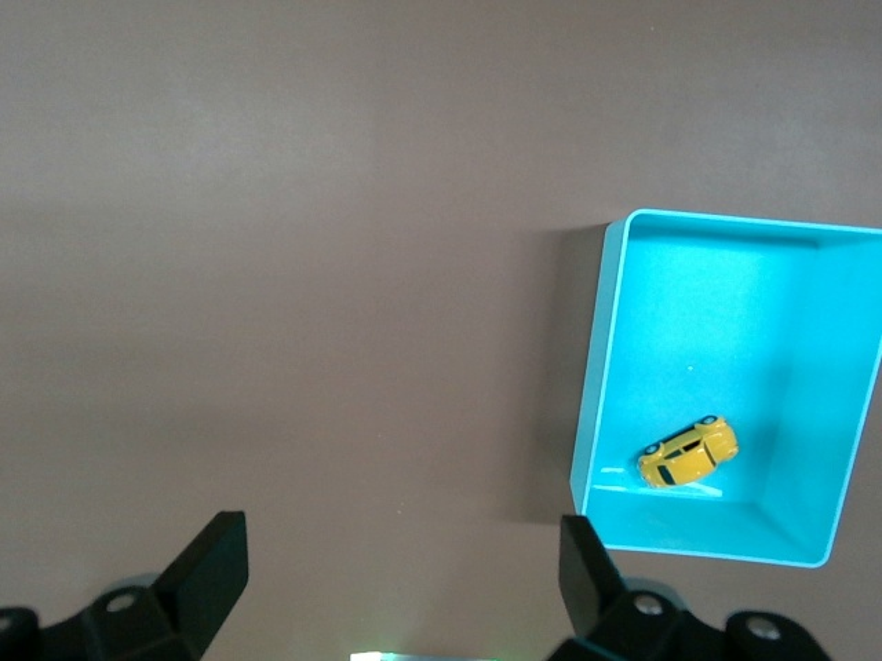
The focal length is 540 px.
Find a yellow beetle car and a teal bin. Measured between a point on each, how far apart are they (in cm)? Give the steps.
Yellow beetle car: pixel (691, 453), depth ≈ 55.9 cm
Teal bin: pixel (746, 320), depth ≈ 56.4 cm
Gap across the image ≈ 15.4 cm
Depth gap = 56.4 - 55.9 = 0.5 cm
Straight-line distance = sqrt(gap across the image^2 + depth gap^2) = sqrt(15.4^2 + 0.5^2) = 15.4 cm
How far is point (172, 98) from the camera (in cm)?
53.6
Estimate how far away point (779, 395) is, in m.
0.579
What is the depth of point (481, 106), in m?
0.528
